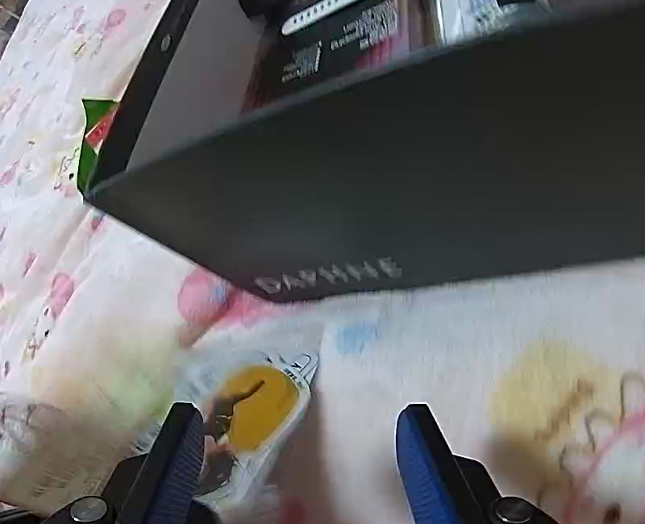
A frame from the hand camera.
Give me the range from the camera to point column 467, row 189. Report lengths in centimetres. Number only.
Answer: 13.6
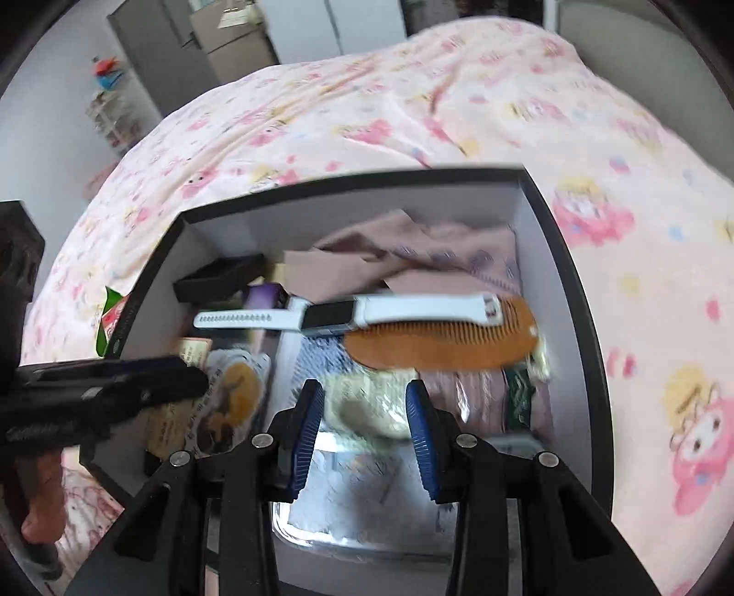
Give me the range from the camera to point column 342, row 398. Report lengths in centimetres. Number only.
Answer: 14.4
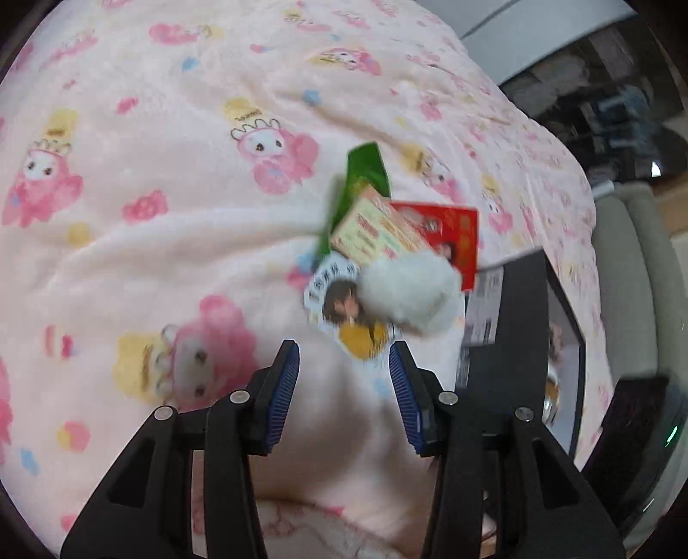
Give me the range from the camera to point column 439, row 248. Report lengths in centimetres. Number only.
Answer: 22.1
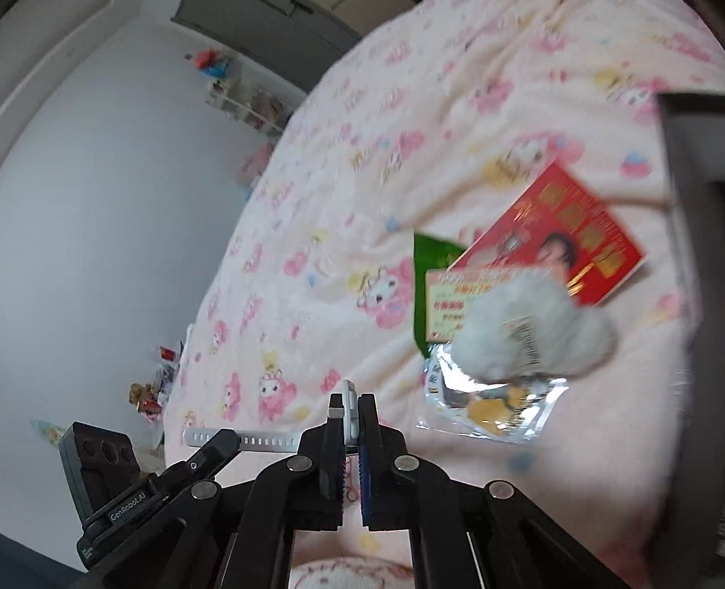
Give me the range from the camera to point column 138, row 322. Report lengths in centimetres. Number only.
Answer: 154.7
